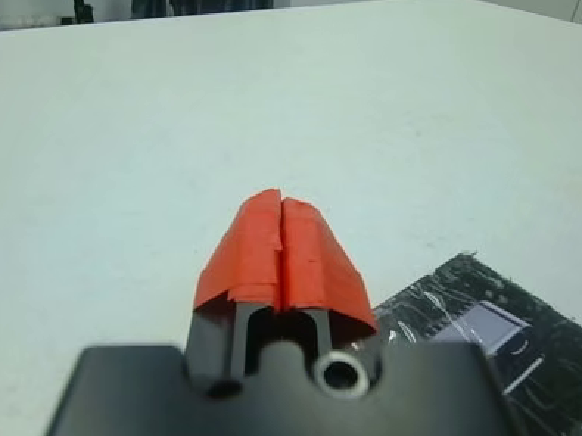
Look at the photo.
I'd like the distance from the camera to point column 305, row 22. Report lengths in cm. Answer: That's 68.3cm.
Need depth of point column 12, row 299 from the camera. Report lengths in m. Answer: The camera is 0.166m from point column 12, row 299.
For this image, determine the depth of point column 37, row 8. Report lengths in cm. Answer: Roughly 346.2cm.
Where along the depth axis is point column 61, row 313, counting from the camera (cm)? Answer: Looks like 16.1cm.
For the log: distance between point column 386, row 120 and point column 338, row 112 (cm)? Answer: 3.9cm
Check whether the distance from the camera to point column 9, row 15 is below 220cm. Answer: nope
